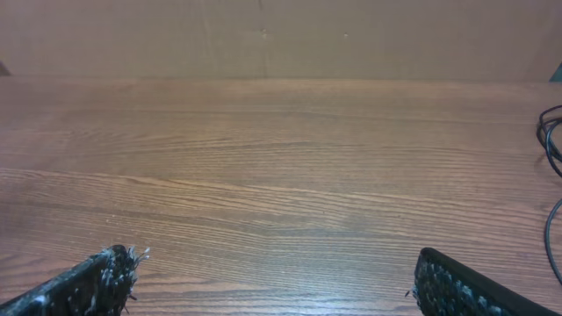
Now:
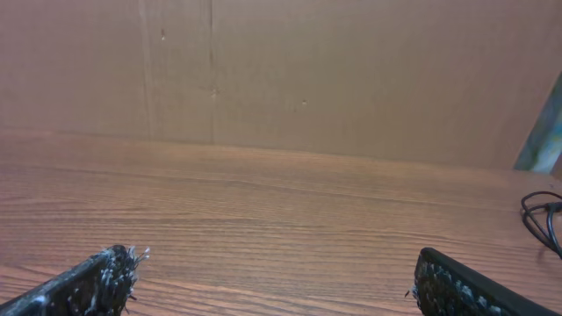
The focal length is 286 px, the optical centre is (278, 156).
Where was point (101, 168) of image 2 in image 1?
[186, 108]
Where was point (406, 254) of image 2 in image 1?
[426, 163]
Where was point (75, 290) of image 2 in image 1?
on the gripper
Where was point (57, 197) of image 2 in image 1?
[166, 134]
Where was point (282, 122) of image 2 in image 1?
[326, 54]
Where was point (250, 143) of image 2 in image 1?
[298, 75]
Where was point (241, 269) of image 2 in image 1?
[306, 177]
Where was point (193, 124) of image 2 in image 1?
[248, 62]
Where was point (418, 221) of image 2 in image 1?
[441, 137]
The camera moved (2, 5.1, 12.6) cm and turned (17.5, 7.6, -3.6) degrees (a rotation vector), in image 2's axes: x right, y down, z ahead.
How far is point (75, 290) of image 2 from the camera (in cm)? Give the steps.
Same point in image 1: it moves with the camera, so can't triangulate
Depth ≈ 6.6 cm
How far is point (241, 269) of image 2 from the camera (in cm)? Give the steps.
Same point in image 1: (306, 177)
Lens distortion: small
Corrected for the turn = (306, 177) rotated by (-17.5, -7.6, 3.6) degrees = (264, 270)
Parallax in x = 264 - 241 = 23 px
Pixels from centre = 264 - 278 = -14 px
Depth = (focal length * move right - pixels from centre * move ahead) / parallax = (286 * 2 - (-14) * 12.6) / 23 = (572 - (-176.4)) / 23 = 748.4 / 23 = 32.5 cm
